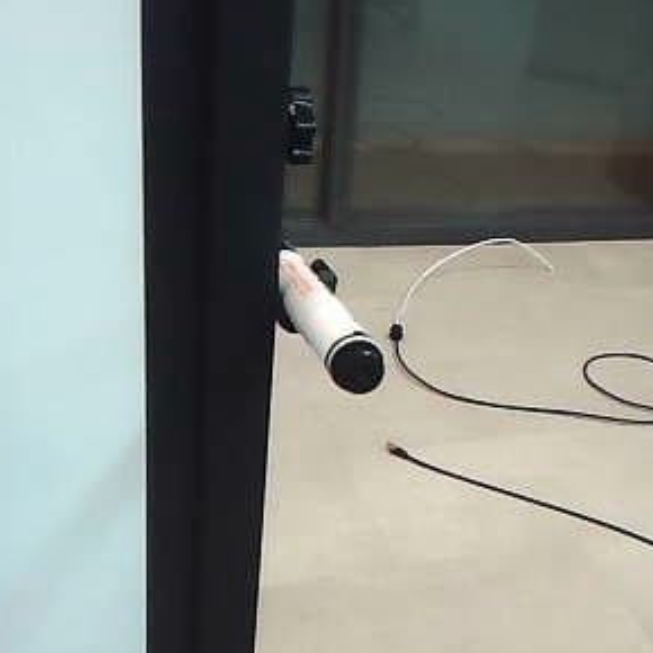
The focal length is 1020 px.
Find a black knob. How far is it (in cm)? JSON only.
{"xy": [300, 158], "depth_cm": 29.6}
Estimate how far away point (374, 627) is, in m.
1.382
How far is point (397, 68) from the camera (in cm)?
227.9
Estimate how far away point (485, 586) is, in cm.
148.7
